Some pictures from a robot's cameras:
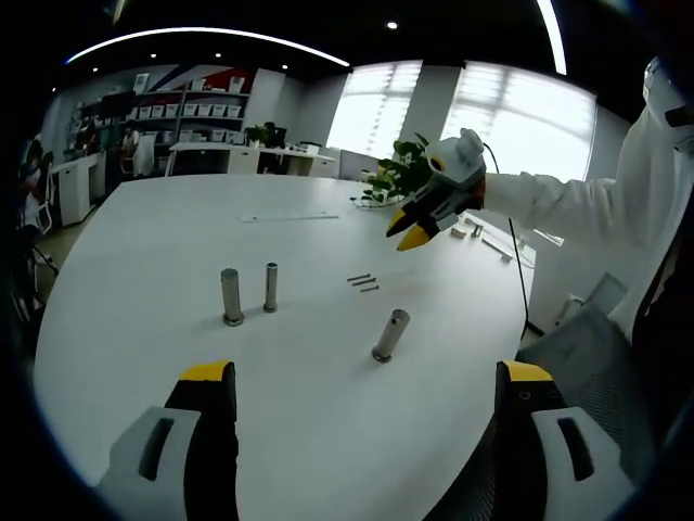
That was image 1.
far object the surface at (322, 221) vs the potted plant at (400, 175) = The potted plant at (400, 175)
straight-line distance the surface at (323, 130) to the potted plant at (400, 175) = 13.3 feet
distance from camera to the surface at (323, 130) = 13.3 feet
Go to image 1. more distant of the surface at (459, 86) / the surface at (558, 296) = The surface at (459, 86)
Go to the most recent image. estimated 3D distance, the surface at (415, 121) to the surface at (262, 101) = 12.0 feet
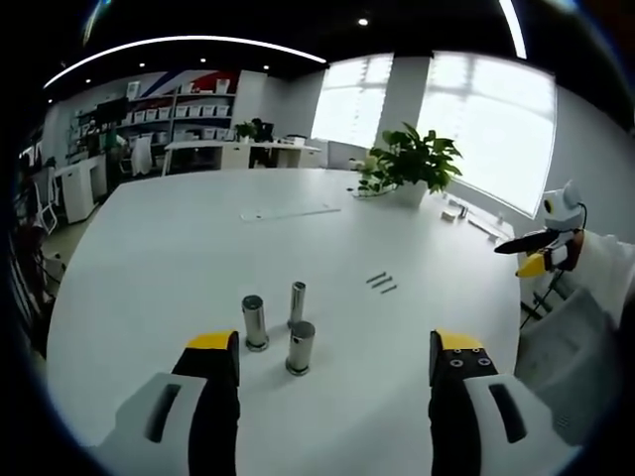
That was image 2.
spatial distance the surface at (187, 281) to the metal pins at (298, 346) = 0.7 feet
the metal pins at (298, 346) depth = 0.5 feet
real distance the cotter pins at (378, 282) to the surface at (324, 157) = 11.7 feet
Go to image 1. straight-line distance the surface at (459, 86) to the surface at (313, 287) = 10.3 feet
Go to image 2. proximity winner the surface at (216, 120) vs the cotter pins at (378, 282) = The cotter pins at (378, 282)
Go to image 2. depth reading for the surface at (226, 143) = 7.7 feet
